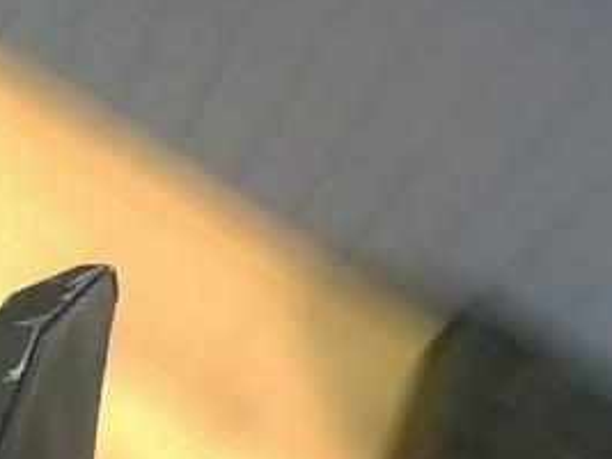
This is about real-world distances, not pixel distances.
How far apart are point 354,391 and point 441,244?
57 mm

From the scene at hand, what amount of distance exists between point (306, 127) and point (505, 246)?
0.248 feet

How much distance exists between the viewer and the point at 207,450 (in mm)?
264

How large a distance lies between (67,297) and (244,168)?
0.658 ft

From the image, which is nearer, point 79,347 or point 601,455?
point 79,347

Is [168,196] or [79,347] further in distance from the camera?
[168,196]

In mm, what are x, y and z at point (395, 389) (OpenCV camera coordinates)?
(31, 55, 311)

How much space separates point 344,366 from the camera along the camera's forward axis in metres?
0.308

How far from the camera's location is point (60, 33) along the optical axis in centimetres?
30.1

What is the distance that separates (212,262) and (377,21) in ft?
0.328

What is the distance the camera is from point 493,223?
0.958ft

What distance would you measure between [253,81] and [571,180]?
103 mm

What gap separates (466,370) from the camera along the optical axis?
0.287 meters

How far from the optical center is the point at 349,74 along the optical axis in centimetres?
27.7

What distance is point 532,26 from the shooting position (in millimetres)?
251

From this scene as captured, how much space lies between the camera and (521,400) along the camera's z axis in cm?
28.8

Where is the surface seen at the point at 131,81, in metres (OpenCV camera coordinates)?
(-0.058, -0.049, 0.304)

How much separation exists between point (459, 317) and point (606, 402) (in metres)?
0.056

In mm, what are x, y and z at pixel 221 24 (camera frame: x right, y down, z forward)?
(-26, -63, 281)

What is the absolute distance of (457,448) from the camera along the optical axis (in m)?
0.266

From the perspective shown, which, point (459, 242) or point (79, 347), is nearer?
point (79, 347)
